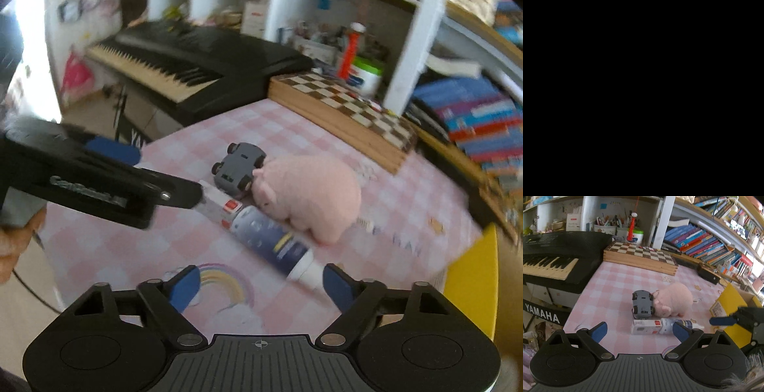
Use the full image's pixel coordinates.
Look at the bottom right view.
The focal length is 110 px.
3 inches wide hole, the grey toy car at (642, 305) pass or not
Yes

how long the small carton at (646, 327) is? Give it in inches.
2 inches

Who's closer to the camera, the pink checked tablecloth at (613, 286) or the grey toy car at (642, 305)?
The grey toy car

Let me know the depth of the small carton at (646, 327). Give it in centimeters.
20 centimeters

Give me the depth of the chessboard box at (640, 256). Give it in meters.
0.39 meters

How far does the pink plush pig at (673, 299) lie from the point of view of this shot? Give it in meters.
0.23 meters

